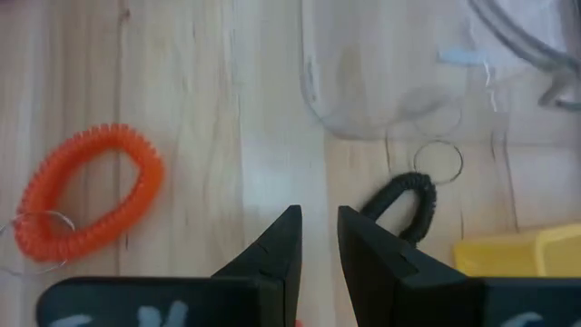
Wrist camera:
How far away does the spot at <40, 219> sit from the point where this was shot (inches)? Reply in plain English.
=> Relative to the camera, the spot at <40, 219> sits at a depth of 4.5 inches.
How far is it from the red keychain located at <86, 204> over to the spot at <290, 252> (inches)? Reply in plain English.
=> Between the red keychain located at <86, 204> and the spot at <290, 252>, the distance is 4.0 inches.
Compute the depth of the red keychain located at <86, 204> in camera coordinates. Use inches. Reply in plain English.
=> Looking through the camera, the red keychain located at <86, 204> is about 4.8 inches away.
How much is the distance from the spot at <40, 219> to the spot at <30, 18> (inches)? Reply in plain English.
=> Taking depth into account, the spot at <40, 219> and the spot at <30, 18> are 3.4 inches apart.
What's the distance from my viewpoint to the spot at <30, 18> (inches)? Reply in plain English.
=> The spot at <30, 18> appears at a camera distance of 5.0 inches.
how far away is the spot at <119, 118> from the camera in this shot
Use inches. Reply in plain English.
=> The estimated depth of the spot at <119, 118> from the camera is 5.1 inches.
